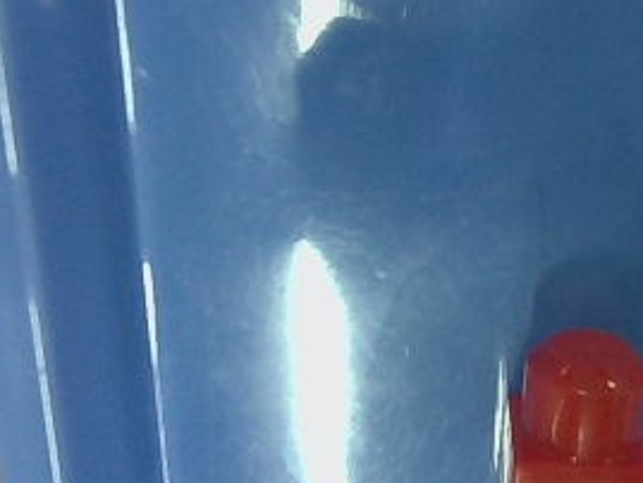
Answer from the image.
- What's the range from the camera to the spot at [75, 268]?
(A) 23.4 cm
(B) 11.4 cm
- A
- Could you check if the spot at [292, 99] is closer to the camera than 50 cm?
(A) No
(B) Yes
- B
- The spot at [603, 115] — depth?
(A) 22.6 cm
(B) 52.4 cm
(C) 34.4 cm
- A
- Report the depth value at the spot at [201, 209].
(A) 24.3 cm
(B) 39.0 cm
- A
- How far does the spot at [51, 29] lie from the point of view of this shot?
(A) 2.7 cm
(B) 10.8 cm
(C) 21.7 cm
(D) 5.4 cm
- C
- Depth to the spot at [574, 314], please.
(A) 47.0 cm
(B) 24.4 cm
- B
